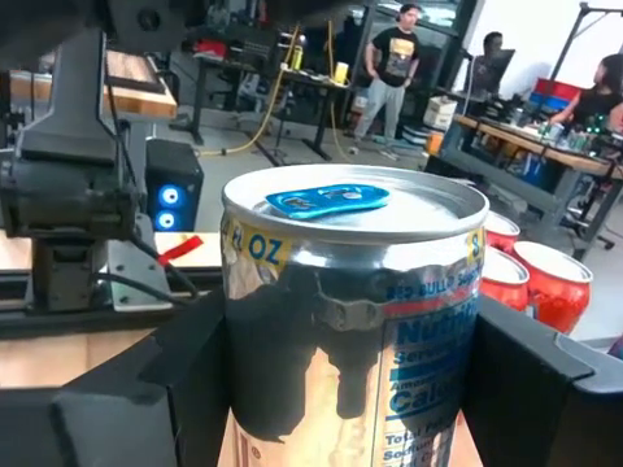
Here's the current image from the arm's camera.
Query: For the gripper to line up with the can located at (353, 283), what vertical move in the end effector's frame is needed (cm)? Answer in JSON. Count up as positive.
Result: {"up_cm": 2.5}
